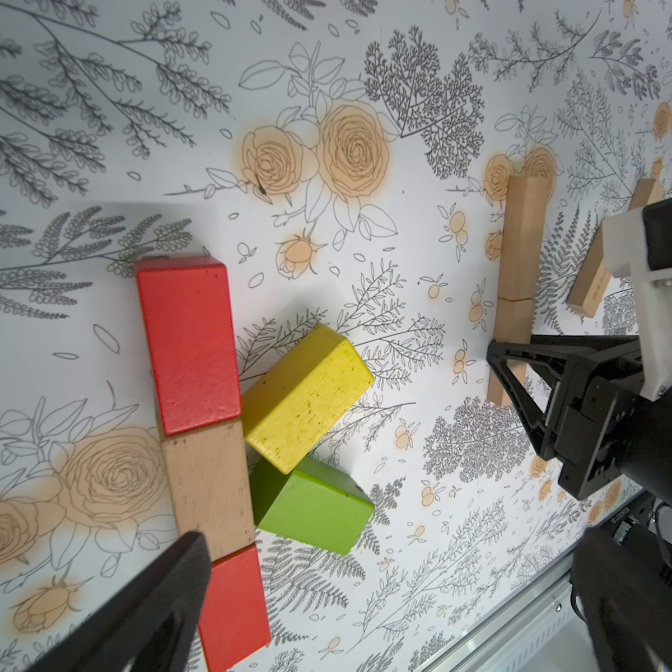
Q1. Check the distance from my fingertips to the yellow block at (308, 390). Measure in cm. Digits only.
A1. 8.4

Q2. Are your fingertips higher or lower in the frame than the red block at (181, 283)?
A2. Lower

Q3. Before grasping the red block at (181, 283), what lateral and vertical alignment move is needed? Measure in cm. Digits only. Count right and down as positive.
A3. (-7.1, -4.3)

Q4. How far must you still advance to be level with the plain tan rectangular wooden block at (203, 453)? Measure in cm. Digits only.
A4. 5.0

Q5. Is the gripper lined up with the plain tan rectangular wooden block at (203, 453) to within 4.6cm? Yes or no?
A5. No

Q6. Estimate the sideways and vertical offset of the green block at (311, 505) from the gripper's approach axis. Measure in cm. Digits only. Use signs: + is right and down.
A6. (-3.6, 6.4)

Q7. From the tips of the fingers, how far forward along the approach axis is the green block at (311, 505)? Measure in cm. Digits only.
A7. 6.6

